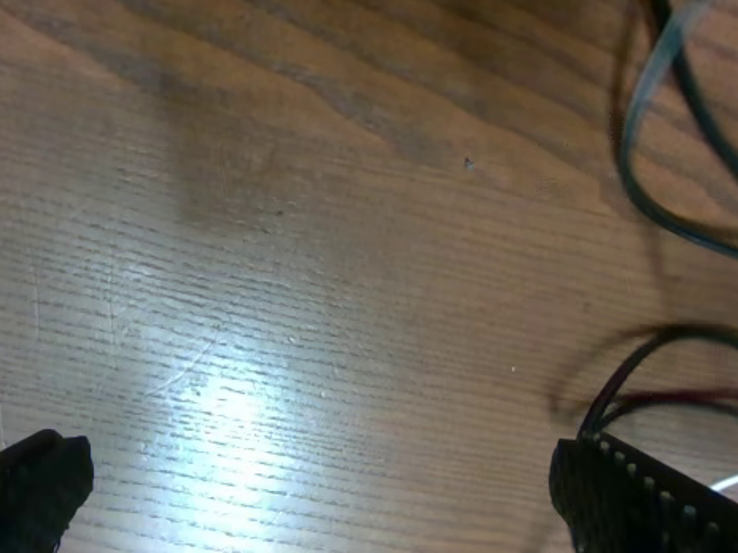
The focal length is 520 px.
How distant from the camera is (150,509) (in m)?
0.200

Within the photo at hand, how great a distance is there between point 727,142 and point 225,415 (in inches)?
8.43

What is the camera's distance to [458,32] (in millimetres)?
169

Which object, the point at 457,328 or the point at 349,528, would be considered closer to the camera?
the point at 457,328

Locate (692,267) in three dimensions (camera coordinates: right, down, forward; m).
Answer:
(0.129, -0.003, 0.217)

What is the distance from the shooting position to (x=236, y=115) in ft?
0.530

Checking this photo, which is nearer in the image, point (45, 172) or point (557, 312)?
point (45, 172)

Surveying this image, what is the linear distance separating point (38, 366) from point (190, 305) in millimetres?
58

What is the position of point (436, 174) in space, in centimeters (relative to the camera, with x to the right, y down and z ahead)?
(2.3, -3.5, 18.2)

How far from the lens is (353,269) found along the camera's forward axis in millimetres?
186

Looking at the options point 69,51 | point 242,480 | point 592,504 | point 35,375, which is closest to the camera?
point 592,504

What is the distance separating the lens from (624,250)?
0.208 metres

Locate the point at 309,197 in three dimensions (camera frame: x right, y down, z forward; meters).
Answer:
(-0.021, -0.027, 0.175)

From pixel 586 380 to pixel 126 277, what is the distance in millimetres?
186

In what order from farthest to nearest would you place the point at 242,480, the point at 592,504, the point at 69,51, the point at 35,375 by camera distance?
the point at 242,480
the point at 35,375
the point at 69,51
the point at 592,504

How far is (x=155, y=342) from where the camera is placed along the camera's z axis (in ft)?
0.586

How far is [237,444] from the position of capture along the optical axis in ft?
0.652

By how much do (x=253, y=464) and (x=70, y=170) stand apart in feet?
0.421

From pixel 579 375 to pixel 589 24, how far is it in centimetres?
13.4

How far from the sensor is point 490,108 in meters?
0.179

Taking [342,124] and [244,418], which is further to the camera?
[244,418]

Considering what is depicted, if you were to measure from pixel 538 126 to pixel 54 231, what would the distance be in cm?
16.7

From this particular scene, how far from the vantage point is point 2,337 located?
166 millimetres
